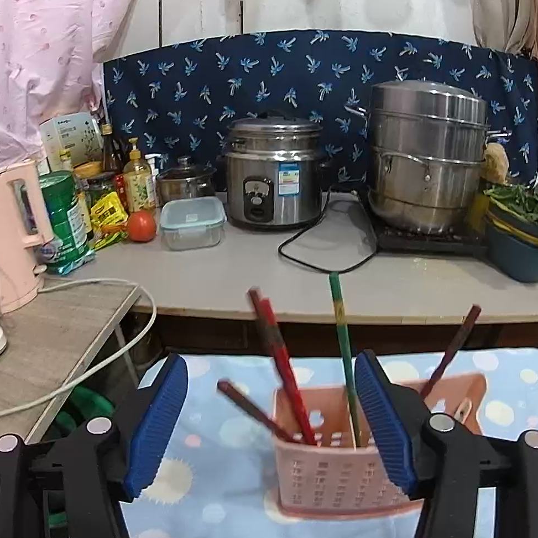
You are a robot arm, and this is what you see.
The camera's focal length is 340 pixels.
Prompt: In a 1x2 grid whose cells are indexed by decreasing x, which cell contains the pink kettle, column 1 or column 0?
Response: Column 1.

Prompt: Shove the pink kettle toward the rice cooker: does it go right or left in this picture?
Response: Right.

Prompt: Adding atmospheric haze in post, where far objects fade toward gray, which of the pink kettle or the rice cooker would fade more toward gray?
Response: The rice cooker.

